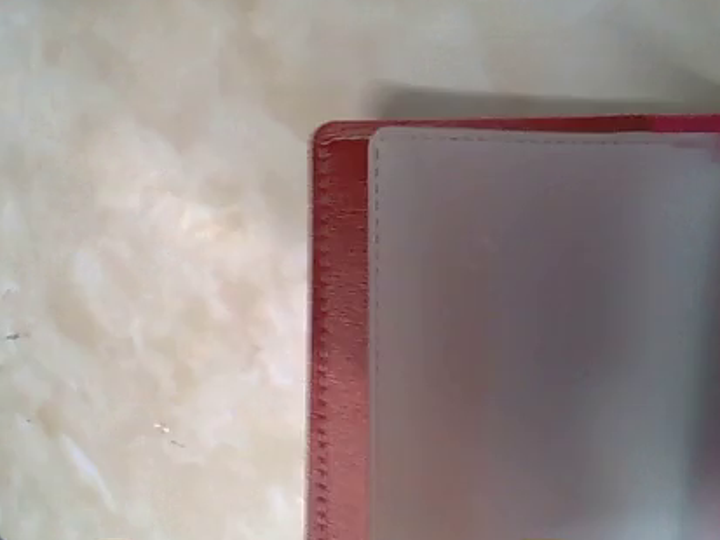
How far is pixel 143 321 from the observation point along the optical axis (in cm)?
18.3

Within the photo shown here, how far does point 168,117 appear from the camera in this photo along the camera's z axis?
170mm

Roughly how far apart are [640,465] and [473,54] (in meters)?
0.083

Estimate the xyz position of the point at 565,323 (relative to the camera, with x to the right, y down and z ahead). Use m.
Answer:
(0.039, 0.010, 0.132)

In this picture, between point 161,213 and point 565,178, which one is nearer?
point 565,178

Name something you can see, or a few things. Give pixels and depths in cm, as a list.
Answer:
- open card holder [337, 415]: 14.7 cm

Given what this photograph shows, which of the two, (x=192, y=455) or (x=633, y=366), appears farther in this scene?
(x=192, y=455)

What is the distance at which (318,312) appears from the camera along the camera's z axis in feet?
0.485

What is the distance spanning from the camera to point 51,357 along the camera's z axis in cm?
20.5

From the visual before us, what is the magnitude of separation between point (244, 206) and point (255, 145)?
0.014 m

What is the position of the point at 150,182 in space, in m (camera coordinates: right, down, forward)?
(-0.054, -0.023, 0.175)

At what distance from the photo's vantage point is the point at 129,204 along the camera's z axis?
0.180 meters

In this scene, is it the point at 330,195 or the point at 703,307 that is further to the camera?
the point at 330,195

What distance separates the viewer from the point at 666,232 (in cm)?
12.3

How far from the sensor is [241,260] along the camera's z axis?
0.164 m

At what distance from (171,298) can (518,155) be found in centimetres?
9.6

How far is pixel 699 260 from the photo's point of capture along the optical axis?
0.120m

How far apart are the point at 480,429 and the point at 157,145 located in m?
0.104
